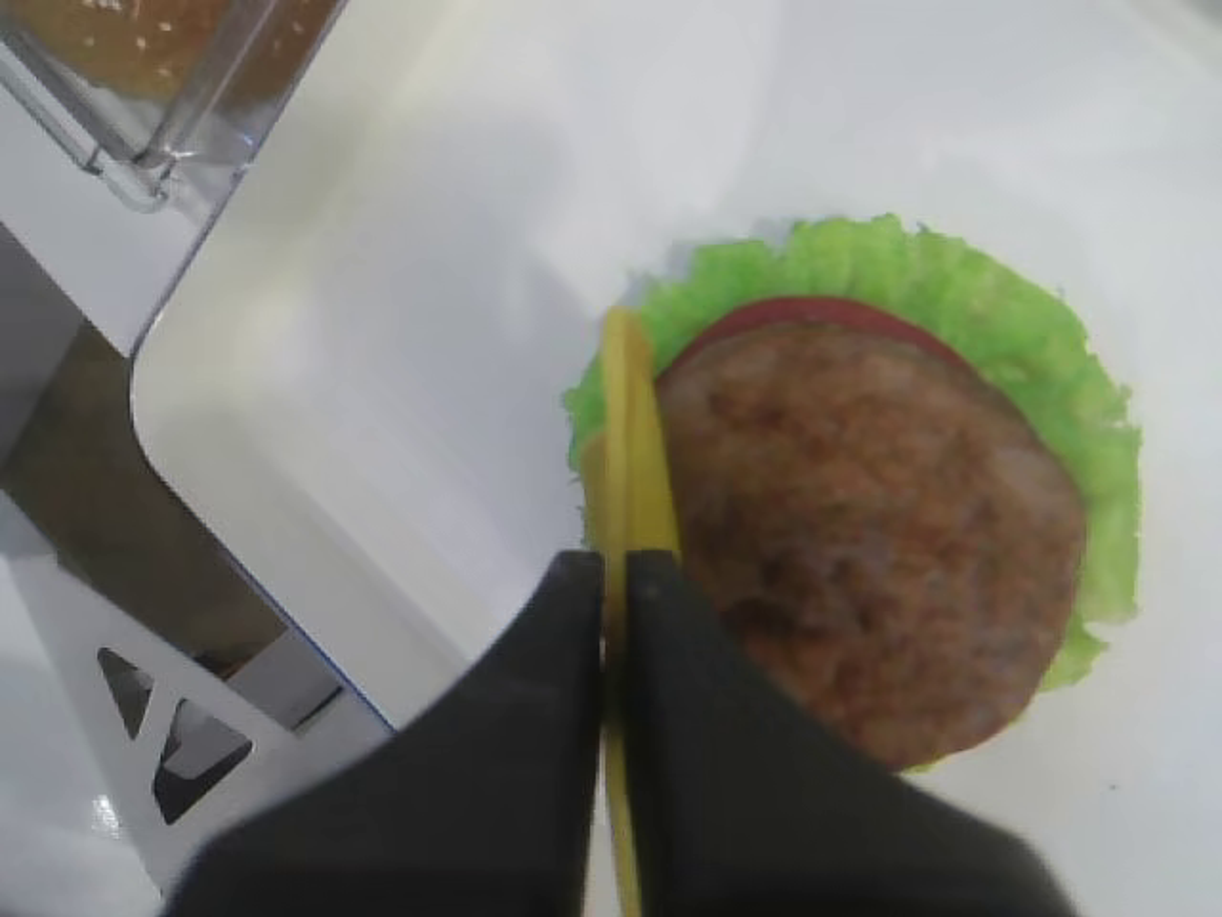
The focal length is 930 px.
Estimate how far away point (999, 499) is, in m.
0.166
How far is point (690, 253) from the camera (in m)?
0.226
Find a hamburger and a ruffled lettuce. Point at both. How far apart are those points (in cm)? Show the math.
Hamburger: at (902, 438), depth ≈ 17.0 cm
Ruffled lettuce: at (1012, 329), depth ≈ 18.1 cm
Gap in the image plane ≈ 3.2 cm
Depth gap = 18.1 − 17.0 = 1.1 cm
Distance = √(gap in the image plane² + depth gap²) = √(3.2² + 1.1²) = 3.4 cm
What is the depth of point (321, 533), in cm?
26.4
